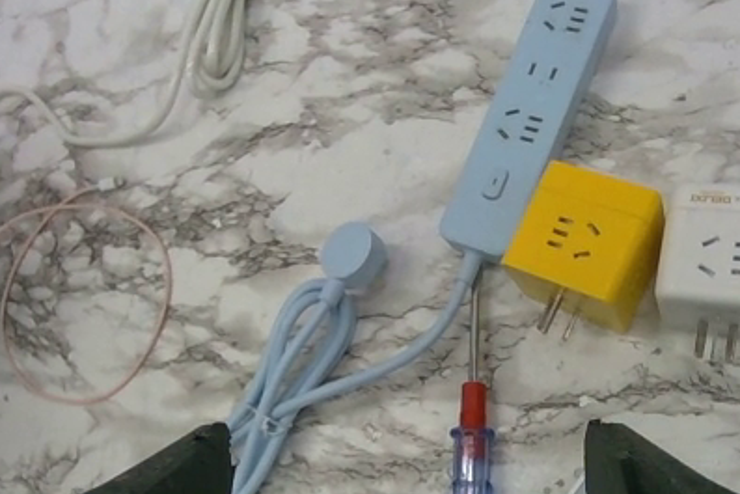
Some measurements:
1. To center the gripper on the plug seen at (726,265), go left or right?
right
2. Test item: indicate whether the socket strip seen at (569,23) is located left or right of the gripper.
right
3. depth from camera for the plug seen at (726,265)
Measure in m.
approx. 0.321 m
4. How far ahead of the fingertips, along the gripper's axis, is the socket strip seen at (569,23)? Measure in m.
approx. 0.324 m
